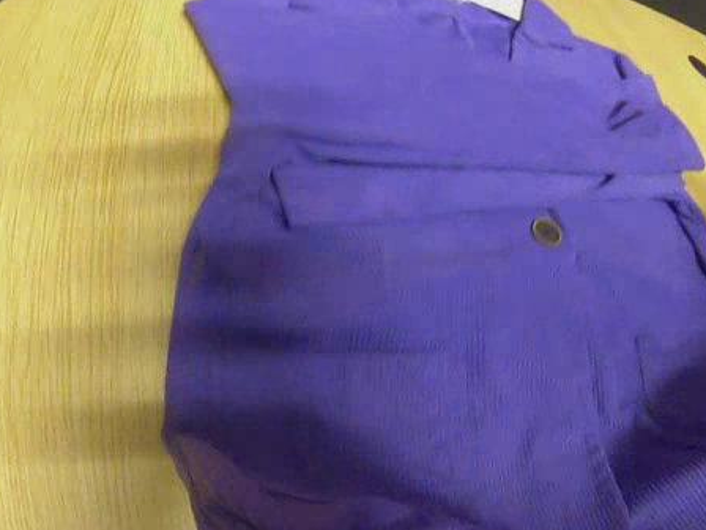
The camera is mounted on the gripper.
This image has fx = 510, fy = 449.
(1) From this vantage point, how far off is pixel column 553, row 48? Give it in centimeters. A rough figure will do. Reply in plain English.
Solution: Its depth is about 43 cm.
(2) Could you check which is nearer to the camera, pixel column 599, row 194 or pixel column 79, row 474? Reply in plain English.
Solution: That would be pixel column 79, row 474.
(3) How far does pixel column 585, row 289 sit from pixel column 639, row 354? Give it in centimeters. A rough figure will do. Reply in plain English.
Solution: approx 7 cm
